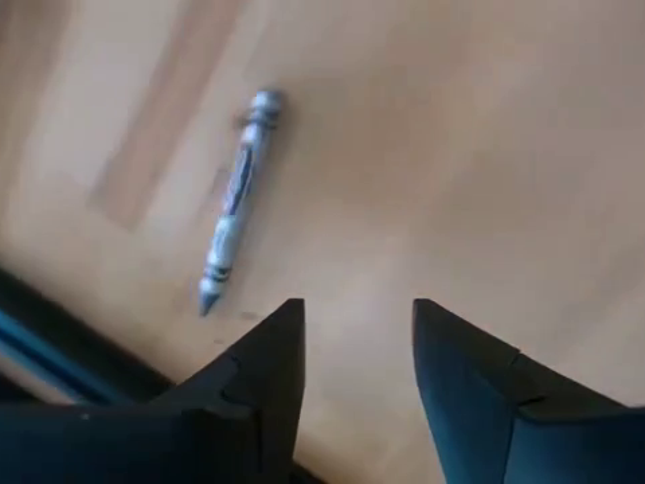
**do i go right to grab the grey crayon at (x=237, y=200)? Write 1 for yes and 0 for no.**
0

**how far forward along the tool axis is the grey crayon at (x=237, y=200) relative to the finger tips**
Approx. 60 mm.

